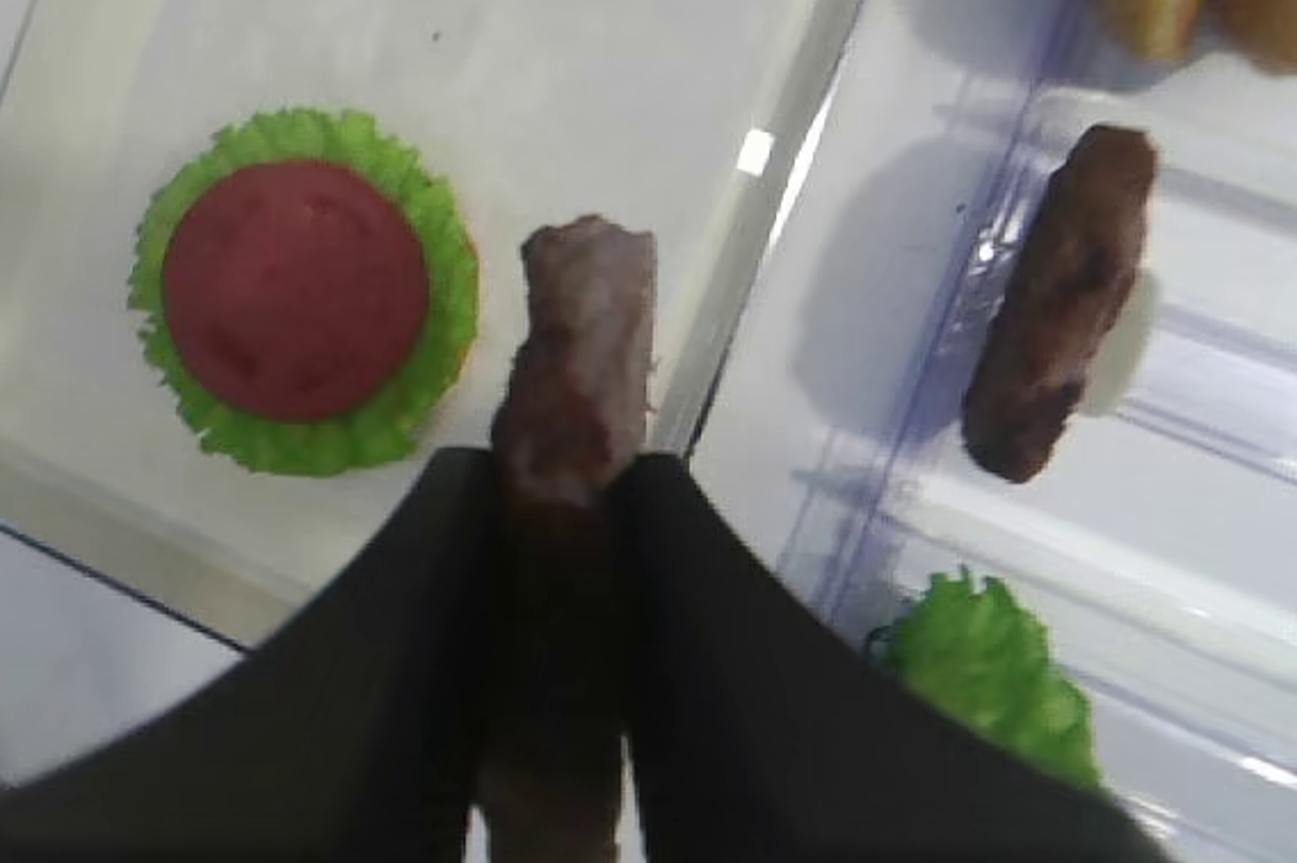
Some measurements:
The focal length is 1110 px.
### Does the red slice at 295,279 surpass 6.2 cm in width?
yes

